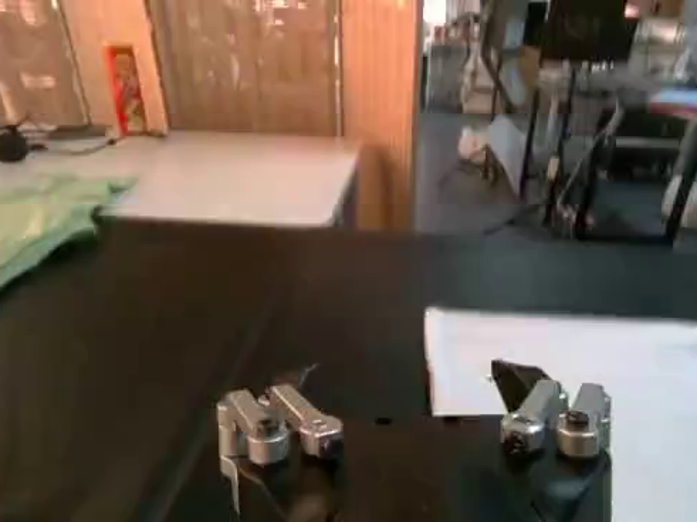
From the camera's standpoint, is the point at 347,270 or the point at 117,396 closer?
the point at 117,396

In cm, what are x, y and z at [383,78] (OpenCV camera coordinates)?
(8.7, -43.1, 110.8)

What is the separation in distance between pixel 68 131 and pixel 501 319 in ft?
3.94

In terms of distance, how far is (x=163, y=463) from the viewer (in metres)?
0.33

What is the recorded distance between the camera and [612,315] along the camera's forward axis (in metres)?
0.48

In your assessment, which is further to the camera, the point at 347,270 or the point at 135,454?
the point at 347,270

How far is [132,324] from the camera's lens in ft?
1.61

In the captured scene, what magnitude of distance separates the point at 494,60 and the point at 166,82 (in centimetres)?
273.1

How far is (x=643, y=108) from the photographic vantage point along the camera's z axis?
6.386ft

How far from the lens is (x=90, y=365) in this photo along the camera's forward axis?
1.423 feet

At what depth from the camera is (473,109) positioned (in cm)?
603.2

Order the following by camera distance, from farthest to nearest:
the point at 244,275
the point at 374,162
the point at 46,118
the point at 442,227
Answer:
the point at 442,227 > the point at 46,118 > the point at 374,162 > the point at 244,275

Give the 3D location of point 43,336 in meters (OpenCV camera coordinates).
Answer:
(-0.291, 0.073, 0.474)

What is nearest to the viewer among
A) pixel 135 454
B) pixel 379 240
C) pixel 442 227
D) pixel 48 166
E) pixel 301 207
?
pixel 135 454

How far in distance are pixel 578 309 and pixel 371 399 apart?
0.27m

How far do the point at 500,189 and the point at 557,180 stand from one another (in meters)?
1.12

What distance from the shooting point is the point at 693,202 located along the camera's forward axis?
2507 mm

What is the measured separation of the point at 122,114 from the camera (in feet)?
4.00

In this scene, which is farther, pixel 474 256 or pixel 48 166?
pixel 48 166

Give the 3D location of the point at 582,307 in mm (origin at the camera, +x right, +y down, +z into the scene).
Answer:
(261, 51, 498)

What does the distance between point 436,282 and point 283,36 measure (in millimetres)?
1060

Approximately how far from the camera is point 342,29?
1.33 meters

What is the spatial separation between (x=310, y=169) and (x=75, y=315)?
22.48 inches
